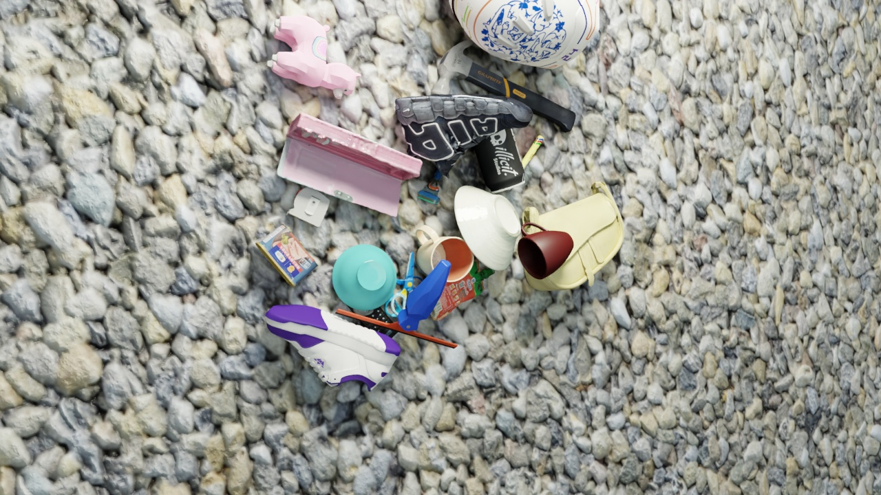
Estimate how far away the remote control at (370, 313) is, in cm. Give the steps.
Opposite edges: (347, 305), (396, 334)
Real span across the view ≈ 10.4 cm
Span in pixels = √((396 − 347)² + (334 − 305)²) = 57 px
Focal length ≈ 630 px
Distance from the camera = focal length × real span ÷ span in pixels = 630 × 10.4 ÷ 57 = 114.9 cm
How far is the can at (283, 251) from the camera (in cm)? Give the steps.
Opposite edges: (269, 233), (306, 276)
Real span across the view ≈ 9.7 cm
Span in pixels = √((306 − 269)² + (276 − 233)²) = 57 px
Distance from the camera = focal length × real span ÷ span in pixels = 630 × 9.7 ÷ 57 = 107.2 cm
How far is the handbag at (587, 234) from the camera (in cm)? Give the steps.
Opposite edges: (593, 184), (592, 284)
Real span across the view ≈ 20.7 cm
Span in pixels = √((593 − 592)² + (284 − 184)²) = 100 px
Distance from the camera = focal length × real span ÷ span in pixels = 630 × 20.7 ÷ 100 = 130.4 cm
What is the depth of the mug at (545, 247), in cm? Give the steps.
Opposite edges: (518, 242), (568, 257)
Real span across the view ≈ 10.0 cm
Span in pixels = √((568 − 518)² + (257 − 242)²) = 52 px
Distance from the camera = focal length × real span ÷ span in pixels = 630 × 10.0 ÷ 52 = 121.2 cm
